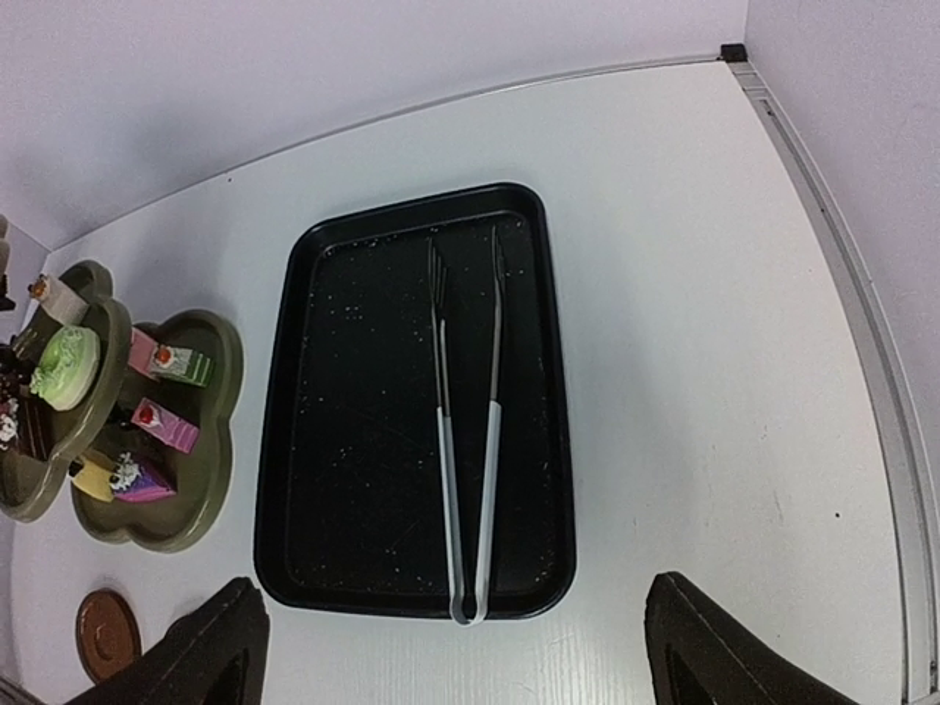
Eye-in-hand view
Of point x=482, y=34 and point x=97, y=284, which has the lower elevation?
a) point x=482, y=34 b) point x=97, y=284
a

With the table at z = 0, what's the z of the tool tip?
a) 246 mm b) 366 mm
a

